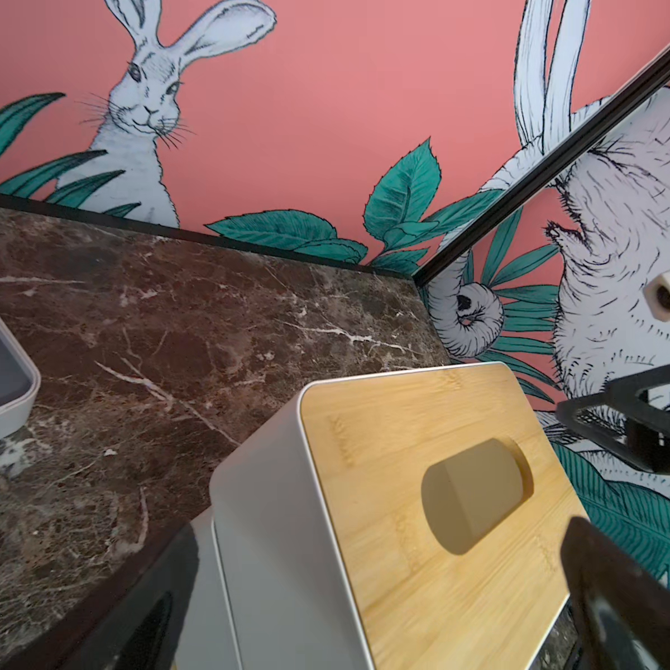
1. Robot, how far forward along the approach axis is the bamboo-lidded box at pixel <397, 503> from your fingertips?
approximately 4.2 cm
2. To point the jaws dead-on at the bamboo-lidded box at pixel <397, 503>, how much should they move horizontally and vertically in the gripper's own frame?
0.9 cm to the right, 4.0 cm down
